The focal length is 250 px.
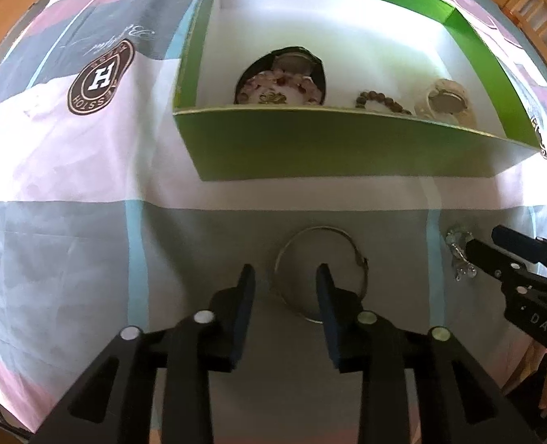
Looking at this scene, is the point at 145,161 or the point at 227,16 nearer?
the point at 145,161

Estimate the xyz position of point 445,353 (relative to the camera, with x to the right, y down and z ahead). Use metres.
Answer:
(0.051, 0.041, 0.054)

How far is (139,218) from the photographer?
13.8 cm

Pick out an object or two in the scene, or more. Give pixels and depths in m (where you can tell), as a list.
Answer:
- green box (326, 145): 0.116 m
- brown round logo (101, 78): 0.155 m
- brown bead bracelet (384, 100)
- black watch (318, 68): 0.154 m
- thin metal bangle (318, 228)

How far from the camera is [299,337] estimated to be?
0.451 ft

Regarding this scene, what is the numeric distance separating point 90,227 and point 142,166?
5.5 cm

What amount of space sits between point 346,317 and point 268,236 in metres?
0.077

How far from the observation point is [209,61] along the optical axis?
0.554ft

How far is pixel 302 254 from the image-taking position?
0.485ft

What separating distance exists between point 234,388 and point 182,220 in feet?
0.354

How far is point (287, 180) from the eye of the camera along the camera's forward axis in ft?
0.511

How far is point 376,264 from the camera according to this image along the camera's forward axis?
0.152m

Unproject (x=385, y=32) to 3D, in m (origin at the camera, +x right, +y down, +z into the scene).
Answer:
(0.130, -0.223, 0.207)

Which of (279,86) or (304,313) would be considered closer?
(304,313)

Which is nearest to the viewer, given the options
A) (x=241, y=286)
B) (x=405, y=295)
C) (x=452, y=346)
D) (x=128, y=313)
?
(x=452, y=346)

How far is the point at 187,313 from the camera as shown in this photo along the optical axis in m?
0.133

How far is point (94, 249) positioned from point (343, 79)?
0.230 m

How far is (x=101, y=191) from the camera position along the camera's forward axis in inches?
5.50
